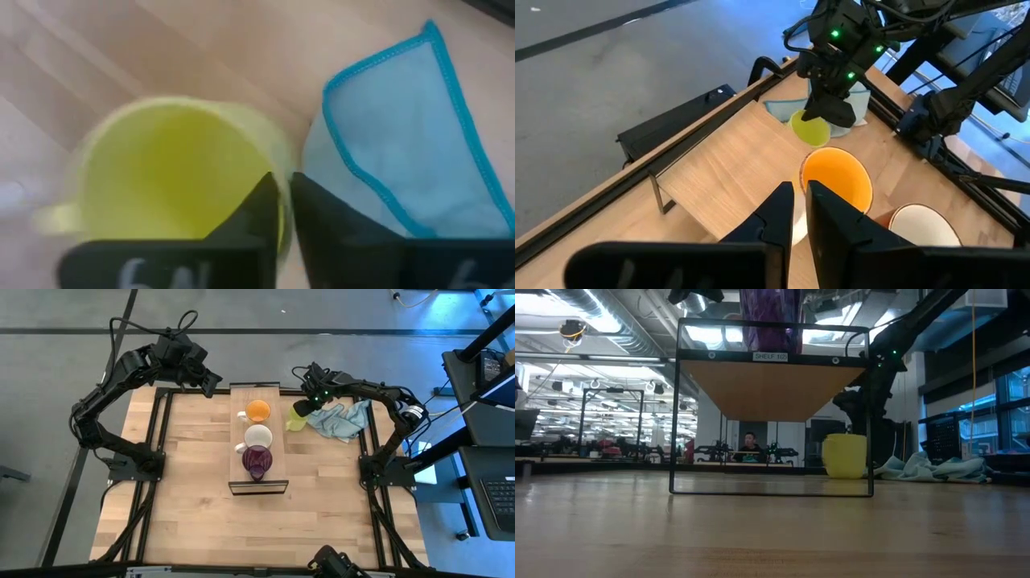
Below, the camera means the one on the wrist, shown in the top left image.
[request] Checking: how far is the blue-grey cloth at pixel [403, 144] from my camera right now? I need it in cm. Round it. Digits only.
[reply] 15
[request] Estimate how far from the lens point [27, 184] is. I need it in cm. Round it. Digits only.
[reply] 24
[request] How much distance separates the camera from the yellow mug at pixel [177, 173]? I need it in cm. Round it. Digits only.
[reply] 15
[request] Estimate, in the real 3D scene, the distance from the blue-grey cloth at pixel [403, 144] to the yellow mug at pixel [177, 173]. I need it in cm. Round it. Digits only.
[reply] 13
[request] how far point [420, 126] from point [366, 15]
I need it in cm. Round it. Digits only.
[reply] 7
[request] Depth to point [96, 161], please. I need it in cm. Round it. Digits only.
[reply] 11
